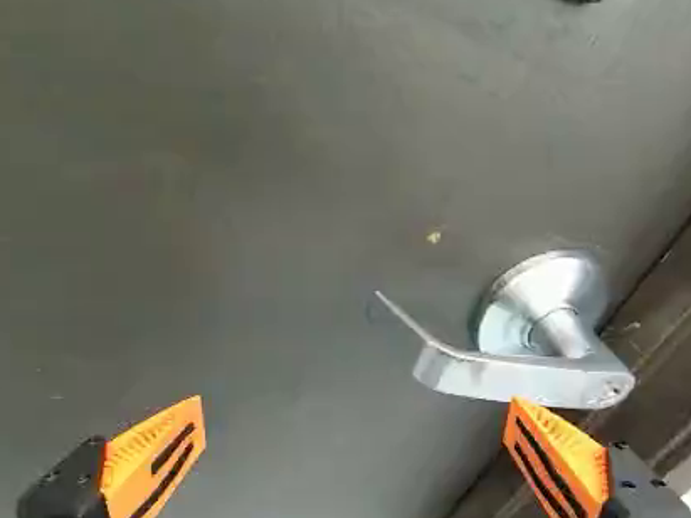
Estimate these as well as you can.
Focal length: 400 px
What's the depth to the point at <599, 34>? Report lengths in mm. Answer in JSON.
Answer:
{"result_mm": 186}
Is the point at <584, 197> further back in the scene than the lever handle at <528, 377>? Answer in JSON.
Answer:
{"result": true}
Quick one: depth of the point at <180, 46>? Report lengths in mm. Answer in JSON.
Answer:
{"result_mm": 161}
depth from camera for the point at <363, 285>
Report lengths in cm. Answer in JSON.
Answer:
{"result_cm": 22.3}
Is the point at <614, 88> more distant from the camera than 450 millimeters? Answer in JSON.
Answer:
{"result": false}
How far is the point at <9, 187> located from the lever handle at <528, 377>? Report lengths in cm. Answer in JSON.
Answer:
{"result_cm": 24.3}
